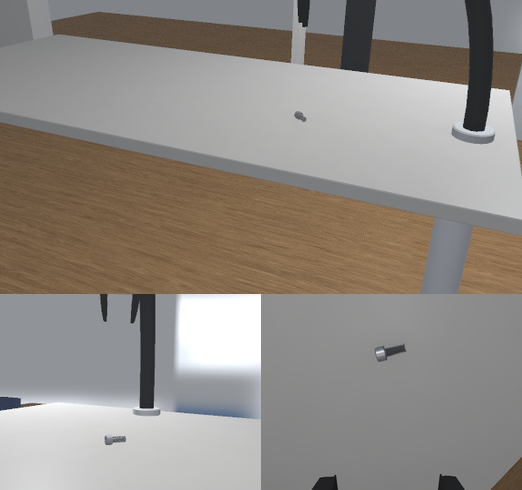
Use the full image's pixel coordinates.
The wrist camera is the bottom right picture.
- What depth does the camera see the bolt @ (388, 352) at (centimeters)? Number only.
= 29.3
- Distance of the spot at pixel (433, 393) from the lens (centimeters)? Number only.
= 32.8
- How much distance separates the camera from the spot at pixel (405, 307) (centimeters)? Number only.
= 28.5
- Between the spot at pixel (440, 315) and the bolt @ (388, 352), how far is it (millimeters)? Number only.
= 79
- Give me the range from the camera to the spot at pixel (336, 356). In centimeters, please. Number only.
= 30.9
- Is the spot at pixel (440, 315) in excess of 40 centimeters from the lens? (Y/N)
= N
